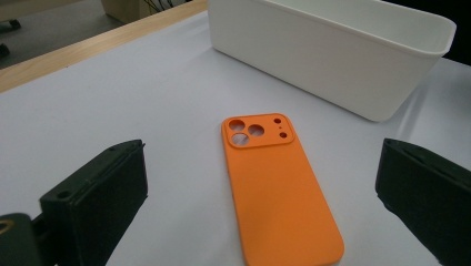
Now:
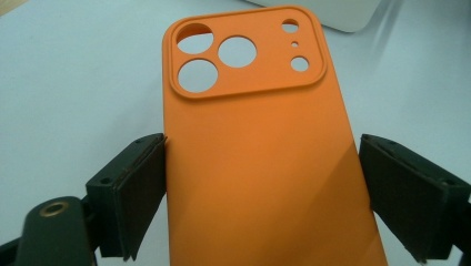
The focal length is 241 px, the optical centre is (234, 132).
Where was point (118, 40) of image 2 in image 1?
[162, 99]
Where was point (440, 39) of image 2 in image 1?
[463, 139]
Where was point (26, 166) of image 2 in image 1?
hidden
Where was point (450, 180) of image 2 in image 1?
on the gripper
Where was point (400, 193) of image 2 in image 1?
on the gripper
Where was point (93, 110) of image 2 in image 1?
hidden
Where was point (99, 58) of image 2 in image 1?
[143, 113]
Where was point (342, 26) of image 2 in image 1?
[368, 115]
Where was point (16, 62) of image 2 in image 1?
[71, 107]
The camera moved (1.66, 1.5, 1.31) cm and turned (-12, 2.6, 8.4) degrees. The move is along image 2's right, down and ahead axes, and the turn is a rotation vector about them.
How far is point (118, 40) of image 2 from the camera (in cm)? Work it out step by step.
Same point in image 1: (162, 99)
Lens distortion: small
With the camera's turn undone = (162, 99) rotated by (12, -2.6, -8.4) degrees = (138, 57)
Parallax in x = 138 - 118 = 20 px
Pixels from centre = 138 - 234 = -96 px
Depth = (focal length × move right - pixels from centre × move ahead) / parallax = (241 × 1.66 - (-96) × 1.31) / 20 = (400.06 - (-125.76)) / 20 = 525.82 / 20 = 26.3 cm
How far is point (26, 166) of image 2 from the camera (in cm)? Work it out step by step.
Same point in image 1: hidden, so can't triangulate
Depth by eye ≈ 18.4 cm
